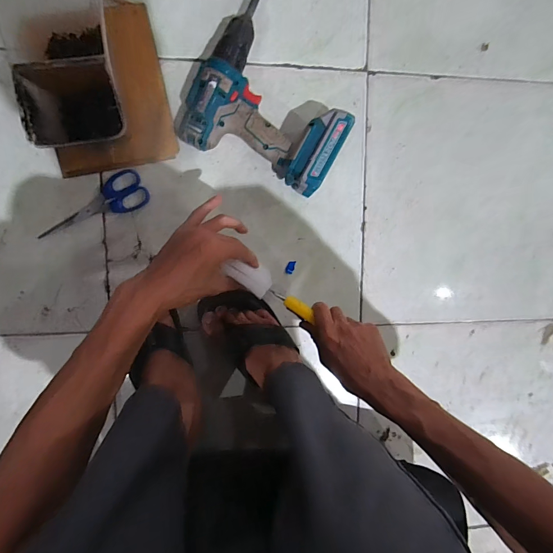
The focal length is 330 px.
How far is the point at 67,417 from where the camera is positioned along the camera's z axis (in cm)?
28.3

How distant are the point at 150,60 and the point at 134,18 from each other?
0.052 meters

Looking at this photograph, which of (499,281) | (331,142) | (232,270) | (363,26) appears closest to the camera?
(232,270)

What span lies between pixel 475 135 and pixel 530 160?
0.111 m

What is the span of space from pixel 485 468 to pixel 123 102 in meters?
0.608

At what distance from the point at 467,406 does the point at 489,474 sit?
0.296m

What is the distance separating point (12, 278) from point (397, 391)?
1.810ft

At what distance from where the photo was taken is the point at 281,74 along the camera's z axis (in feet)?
1.609

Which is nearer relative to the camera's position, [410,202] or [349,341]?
[349,341]

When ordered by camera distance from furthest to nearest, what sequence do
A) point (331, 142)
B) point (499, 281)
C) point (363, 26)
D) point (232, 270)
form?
point (499, 281) → point (363, 26) → point (331, 142) → point (232, 270)

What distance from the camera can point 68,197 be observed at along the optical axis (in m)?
0.477

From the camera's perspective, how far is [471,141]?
523 mm

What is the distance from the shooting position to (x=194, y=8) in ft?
1.541

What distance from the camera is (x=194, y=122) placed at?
0.440 m

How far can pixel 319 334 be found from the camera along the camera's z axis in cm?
41.0

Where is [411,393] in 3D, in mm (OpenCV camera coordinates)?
(153, 132, 370)

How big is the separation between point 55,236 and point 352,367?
45.7 cm

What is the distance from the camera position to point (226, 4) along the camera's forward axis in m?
0.471

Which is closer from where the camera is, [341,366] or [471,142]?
[341,366]

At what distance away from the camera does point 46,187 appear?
0.470 m

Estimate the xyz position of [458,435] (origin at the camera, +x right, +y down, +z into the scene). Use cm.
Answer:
(19.1, 16.6, 34.3)

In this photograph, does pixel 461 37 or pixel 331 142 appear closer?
pixel 331 142

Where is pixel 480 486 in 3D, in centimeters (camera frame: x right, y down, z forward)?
(20.3, 21.0, 32.6)
